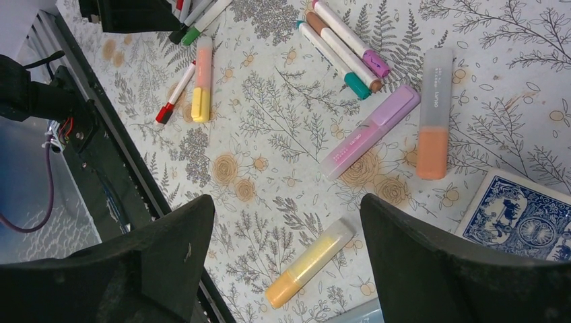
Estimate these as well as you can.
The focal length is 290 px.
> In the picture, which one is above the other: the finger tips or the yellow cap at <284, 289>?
the finger tips
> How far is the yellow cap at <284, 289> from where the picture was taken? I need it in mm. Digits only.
305
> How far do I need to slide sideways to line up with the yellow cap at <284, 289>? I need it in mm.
left by 3
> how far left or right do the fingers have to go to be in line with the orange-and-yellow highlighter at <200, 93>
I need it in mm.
left by 115
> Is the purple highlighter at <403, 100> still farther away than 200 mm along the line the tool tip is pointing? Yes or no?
no
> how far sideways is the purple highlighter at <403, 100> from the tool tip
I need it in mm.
right by 107
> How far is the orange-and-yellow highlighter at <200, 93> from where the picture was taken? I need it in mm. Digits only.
386
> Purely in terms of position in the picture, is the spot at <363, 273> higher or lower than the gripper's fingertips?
lower
